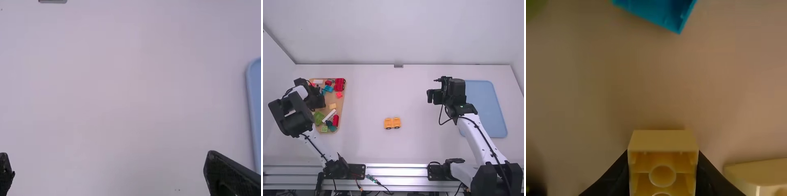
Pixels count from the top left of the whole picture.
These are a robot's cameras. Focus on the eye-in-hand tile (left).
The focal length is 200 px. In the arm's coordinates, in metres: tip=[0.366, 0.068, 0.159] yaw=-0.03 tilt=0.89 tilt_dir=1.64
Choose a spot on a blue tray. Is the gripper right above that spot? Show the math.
Blue tray: at (260, 114)
Going straight down, the gripper lands at: (125, 175)
Gap right in the picture ~ 0.193 m
Gap up in the picture ~ 0.077 m
Picture right, in the arm's axes = (cos(yaw), sin(yaw)) = (cos(-0.03), sin(-0.03)) = (1.000, -0.030)
Picture up, in the arm's axes = (-sin(yaw), cos(yaw)) = (0.030, 1.000)
Move = gap right * picture right + gap up * picture up = 0.193 * (1.000, -0.030) + 0.077 * (0.030, 1.000) = (0.195, 0.071) m
New position = tip + move = (0.366, 0.068) + (0.195, 0.071) = (0.561, 0.139) m
Length of the move = sqrt(0.195**2 + 0.071**2) = 0.208 m
Lined up (within 0.02 m)? 0.208 >= 0.02, so no
